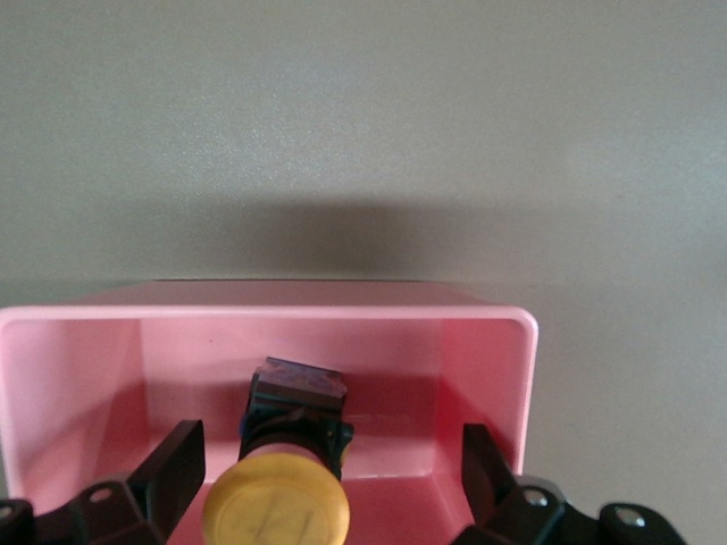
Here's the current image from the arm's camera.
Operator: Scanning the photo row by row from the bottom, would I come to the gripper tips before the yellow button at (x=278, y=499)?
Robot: No
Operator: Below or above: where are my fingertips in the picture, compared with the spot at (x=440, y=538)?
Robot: Above
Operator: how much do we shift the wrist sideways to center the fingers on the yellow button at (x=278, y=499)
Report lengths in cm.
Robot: 1.2 centimetres to the left
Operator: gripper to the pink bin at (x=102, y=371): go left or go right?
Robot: Left
